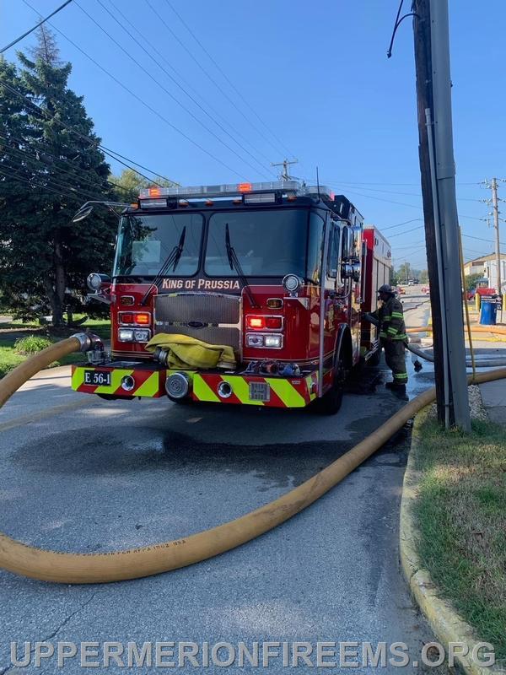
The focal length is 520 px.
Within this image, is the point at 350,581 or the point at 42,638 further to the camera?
the point at 350,581

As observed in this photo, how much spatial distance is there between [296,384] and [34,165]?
15579mm

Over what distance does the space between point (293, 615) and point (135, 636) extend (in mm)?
830

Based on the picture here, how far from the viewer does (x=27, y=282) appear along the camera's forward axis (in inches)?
687

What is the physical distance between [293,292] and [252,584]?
2704 mm

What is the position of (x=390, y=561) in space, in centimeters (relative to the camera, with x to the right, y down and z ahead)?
(88, 143, 331)

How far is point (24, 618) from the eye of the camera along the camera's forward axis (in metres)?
2.73

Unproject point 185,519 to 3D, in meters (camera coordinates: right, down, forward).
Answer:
(-0.51, 1.36, 3.87)

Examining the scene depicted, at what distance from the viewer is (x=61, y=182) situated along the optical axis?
1733 centimetres

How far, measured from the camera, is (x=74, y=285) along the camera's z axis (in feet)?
62.4

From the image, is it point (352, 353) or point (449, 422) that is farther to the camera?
point (352, 353)

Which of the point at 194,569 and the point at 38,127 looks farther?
the point at 38,127

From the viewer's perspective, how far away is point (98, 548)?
3408 mm

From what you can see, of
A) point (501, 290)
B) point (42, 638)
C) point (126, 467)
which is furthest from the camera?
point (501, 290)

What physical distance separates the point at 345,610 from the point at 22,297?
18283mm

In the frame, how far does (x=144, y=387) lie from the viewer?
5.11 m

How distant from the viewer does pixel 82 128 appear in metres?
18.1

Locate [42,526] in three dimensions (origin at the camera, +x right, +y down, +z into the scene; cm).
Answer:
(-152, 137, 375)

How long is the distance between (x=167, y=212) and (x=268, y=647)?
4501 millimetres

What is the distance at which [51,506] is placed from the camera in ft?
13.5

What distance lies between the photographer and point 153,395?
5086 millimetres

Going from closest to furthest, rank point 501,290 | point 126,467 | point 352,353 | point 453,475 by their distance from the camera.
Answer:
point 453,475 < point 126,467 < point 352,353 < point 501,290

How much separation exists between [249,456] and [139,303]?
2055mm
